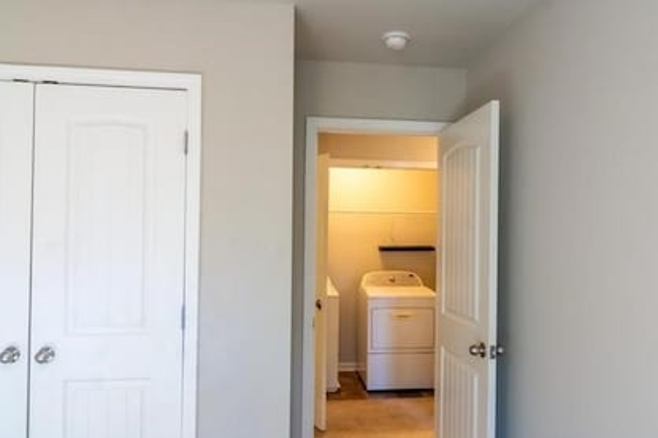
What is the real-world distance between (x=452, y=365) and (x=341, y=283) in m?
2.68

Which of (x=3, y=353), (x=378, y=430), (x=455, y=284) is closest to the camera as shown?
(x=3, y=353)

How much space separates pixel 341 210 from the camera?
523 centimetres

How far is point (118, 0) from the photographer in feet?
6.91

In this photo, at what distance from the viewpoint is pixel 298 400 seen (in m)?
2.76

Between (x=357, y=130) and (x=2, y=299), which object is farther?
(x=357, y=130)

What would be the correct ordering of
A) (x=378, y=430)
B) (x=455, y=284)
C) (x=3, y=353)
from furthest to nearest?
(x=378, y=430), (x=455, y=284), (x=3, y=353)

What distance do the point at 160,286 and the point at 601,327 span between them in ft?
5.50

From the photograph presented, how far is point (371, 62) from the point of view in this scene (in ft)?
9.45

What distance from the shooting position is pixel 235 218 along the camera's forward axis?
2121 mm

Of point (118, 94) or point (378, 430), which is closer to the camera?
point (118, 94)

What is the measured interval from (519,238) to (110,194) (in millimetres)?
1774

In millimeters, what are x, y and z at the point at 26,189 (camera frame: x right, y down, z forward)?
(-1209, -115, 2040)

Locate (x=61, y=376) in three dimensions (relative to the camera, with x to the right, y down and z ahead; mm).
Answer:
(-1084, 641, 2043)

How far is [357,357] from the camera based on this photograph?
5.18 metres

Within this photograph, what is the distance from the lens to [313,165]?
2.85 m

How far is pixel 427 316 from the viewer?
14.9ft

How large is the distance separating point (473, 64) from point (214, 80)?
148 centimetres

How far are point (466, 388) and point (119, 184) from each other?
1.82 metres

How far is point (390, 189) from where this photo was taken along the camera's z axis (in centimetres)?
530

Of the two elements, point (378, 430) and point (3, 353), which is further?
point (378, 430)

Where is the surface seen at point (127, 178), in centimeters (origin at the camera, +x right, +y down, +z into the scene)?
(-83, -16, 209)

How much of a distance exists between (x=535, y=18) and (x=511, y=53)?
0.77 ft
